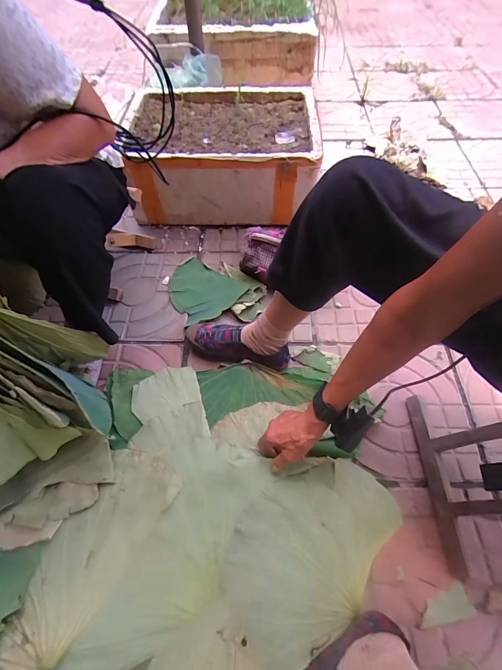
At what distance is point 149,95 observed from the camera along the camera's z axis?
36.92 inches

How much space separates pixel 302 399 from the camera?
0.696 metres

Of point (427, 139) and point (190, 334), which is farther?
point (427, 139)

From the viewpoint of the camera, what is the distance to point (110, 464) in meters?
0.616

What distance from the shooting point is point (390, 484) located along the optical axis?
62.5 centimetres

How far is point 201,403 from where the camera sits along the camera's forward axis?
68.5 cm

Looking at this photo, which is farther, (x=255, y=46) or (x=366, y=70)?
(x=366, y=70)

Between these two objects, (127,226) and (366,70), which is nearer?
(127,226)

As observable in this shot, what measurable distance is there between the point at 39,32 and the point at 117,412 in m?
0.596

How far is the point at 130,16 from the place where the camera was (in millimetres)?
1578

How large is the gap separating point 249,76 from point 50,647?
4.487 ft

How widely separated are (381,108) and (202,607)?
1605 mm

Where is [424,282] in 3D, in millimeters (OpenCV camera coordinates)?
(185, -56, 353)

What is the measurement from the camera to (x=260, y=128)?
0.906m

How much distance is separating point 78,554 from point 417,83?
1877 mm

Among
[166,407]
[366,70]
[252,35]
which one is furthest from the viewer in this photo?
[366,70]

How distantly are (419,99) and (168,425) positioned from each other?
1509 mm

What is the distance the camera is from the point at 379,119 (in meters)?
1.232

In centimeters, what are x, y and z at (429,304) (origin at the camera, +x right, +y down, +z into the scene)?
(19.2, -3.2, 35.6)

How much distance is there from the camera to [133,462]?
62.3 centimetres

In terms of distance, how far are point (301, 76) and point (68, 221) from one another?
0.983 meters

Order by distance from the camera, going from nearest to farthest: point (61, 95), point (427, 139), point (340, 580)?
point (61, 95) < point (340, 580) < point (427, 139)

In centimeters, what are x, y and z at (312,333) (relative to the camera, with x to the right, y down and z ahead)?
(15.1, -0.4, 81.2)
